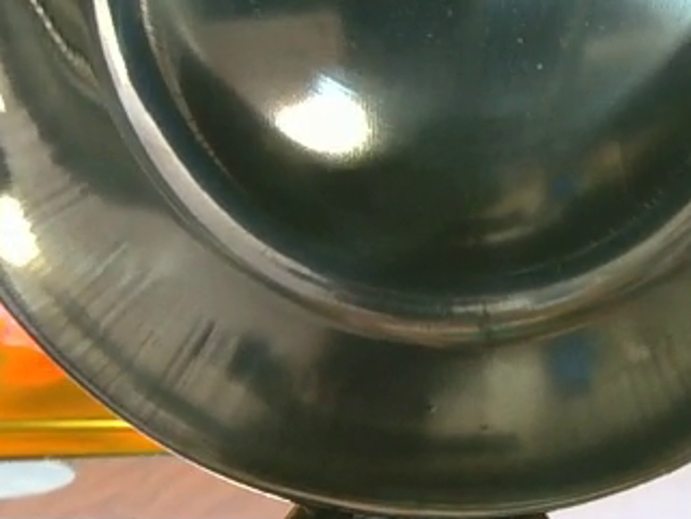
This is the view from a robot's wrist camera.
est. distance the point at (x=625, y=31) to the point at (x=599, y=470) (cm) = 6.4
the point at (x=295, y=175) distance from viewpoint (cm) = 12.8
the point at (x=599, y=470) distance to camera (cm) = 10.7
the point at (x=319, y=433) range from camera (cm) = 11.5
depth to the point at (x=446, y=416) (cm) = 11.6
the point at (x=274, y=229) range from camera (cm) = 12.7
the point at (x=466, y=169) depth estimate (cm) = 12.6
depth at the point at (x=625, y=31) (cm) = 12.6
